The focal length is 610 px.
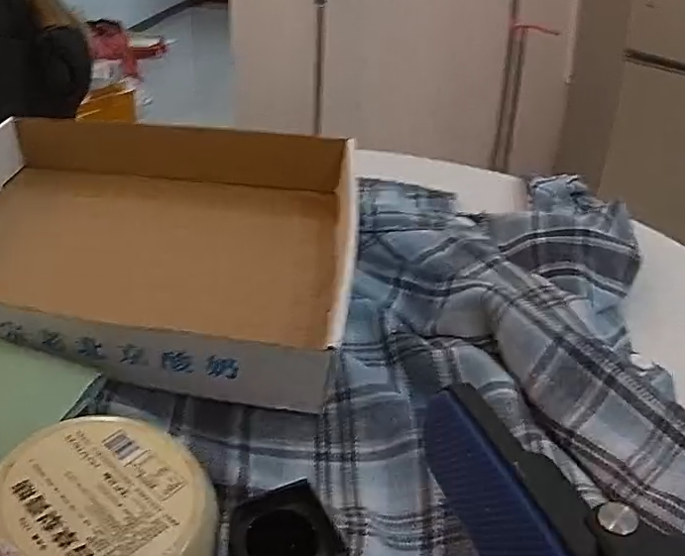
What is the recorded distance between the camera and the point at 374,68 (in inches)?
61.41

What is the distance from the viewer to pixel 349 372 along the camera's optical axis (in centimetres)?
27.2

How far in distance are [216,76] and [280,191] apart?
8.859 feet

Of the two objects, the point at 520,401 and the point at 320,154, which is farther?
the point at 320,154

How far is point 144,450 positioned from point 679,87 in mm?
1159

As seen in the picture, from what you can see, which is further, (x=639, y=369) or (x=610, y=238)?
(x=610, y=238)

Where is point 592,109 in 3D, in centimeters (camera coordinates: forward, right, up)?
(125.0, 57.9, 34.5)

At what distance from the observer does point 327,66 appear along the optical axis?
1577 mm

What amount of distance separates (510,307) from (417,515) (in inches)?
4.15

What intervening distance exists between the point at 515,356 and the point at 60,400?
0.194 metres

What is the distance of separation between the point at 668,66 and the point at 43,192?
108.3 centimetres

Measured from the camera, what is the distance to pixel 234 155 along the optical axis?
0.380 meters

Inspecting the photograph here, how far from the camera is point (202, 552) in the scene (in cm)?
16.0

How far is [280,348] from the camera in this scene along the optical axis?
23.0 centimetres

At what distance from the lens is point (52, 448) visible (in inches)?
6.65

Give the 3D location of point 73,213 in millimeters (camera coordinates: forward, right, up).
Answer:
(352, -167, 39)

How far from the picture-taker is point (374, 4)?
4.808ft

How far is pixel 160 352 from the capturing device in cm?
23.4

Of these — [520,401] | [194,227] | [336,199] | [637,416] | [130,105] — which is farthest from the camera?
[130,105]

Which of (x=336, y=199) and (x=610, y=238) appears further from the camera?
(x=336, y=199)

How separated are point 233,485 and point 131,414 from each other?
5.2cm

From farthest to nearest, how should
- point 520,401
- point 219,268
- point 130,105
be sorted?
1. point 130,105
2. point 219,268
3. point 520,401

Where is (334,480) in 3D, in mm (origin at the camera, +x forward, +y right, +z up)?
(233, 0, -79)
